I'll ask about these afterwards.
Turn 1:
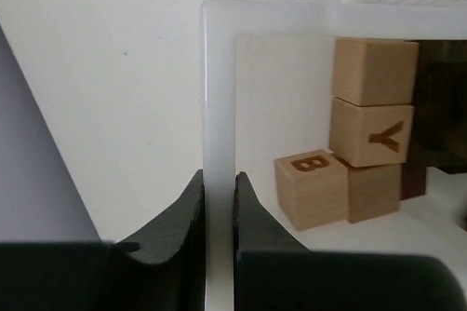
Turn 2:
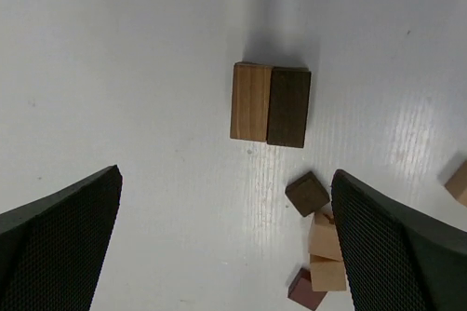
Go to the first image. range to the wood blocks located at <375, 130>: 7 inches
